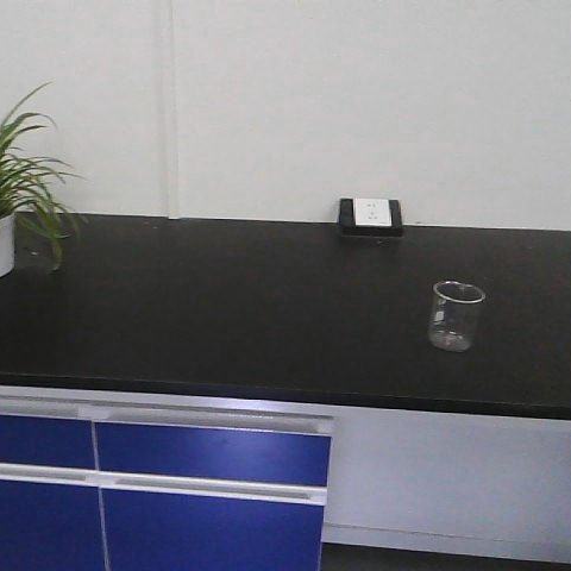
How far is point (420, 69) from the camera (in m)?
1.361
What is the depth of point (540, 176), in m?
1.430
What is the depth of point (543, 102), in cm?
134.7
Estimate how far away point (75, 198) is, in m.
1.535
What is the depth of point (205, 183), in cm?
149.7
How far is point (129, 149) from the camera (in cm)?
147.6
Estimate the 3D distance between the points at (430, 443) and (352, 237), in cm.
51.4
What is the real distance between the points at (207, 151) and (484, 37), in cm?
67.9
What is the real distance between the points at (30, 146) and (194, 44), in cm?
49.1
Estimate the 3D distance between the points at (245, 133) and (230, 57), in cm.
17.8
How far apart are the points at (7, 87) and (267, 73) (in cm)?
64.2
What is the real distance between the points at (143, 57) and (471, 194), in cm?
88.0
